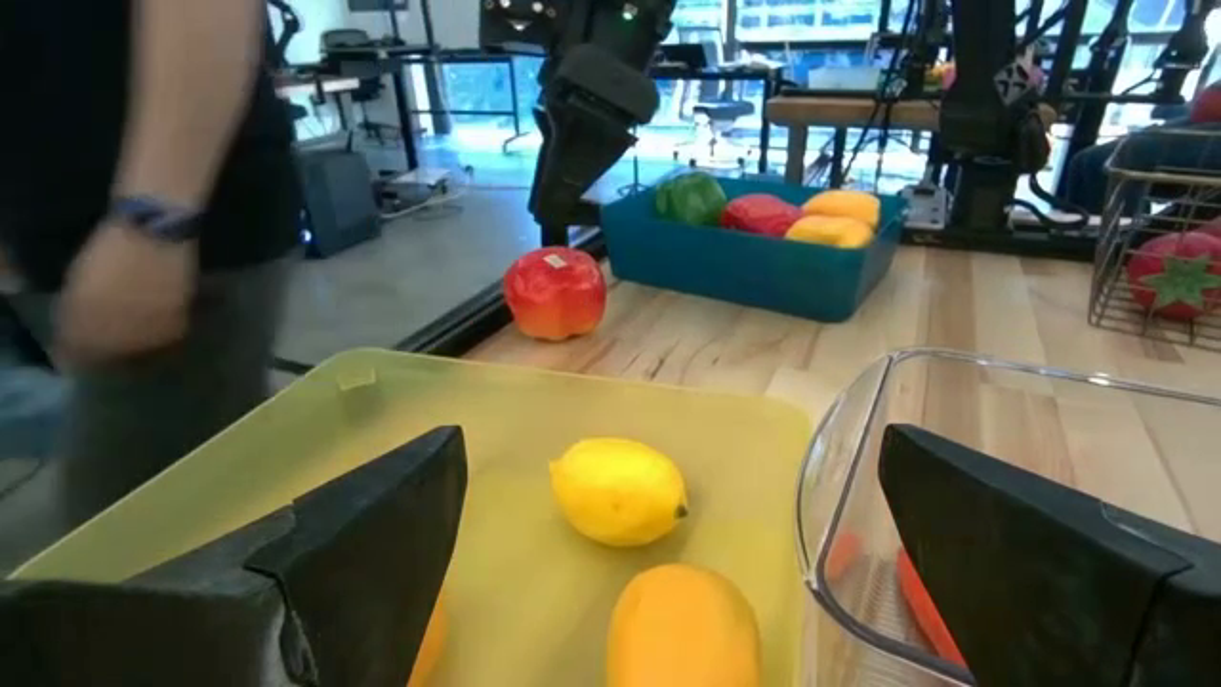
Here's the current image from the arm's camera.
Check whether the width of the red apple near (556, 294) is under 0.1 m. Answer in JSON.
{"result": true}
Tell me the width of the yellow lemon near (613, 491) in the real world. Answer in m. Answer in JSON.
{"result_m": 0.060}
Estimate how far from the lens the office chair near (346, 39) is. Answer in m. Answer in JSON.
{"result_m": 3.668}
